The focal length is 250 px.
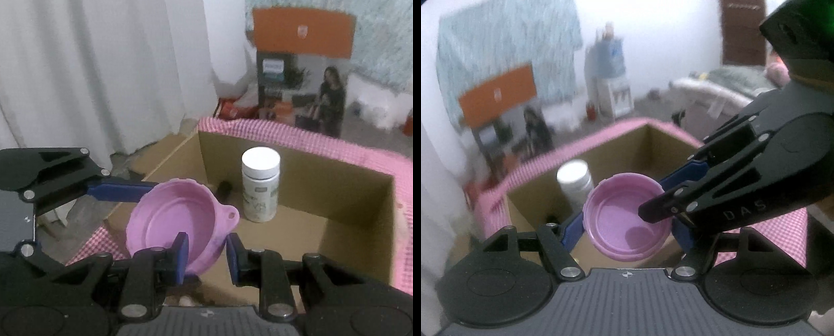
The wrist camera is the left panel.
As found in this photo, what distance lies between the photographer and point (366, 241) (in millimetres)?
305

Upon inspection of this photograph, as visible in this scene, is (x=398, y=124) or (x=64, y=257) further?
(x=398, y=124)

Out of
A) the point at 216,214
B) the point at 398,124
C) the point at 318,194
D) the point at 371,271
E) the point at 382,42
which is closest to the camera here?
the point at 216,214

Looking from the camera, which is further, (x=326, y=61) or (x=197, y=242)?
(x=326, y=61)

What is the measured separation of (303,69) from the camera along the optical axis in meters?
1.00

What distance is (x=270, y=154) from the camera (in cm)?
33.0

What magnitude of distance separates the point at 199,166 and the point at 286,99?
0.87 metres

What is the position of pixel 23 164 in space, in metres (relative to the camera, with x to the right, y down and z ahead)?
(-0.120, -0.004, 0.133)

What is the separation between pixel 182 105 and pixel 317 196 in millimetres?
1380

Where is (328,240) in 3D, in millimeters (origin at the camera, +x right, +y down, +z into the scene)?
(176, 103, 324)

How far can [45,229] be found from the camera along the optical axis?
986 millimetres

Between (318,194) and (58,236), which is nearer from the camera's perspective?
(318,194)

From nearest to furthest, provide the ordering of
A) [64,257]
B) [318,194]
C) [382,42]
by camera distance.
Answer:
[318,194] < [64,257] < [382,42]

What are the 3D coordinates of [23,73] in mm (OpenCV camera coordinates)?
(-755, -401, 787)

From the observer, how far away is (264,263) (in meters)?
0.09

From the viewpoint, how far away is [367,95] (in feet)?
4.60

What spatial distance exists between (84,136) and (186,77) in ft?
2.33

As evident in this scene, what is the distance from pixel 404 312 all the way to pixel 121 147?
145.6 centimetres

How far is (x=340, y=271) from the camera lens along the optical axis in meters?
0.07

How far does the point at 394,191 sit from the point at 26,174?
0.36 meters

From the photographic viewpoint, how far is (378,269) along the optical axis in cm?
21.1

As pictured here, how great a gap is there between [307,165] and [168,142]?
2.915 feet

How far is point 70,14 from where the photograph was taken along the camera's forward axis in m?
0.85
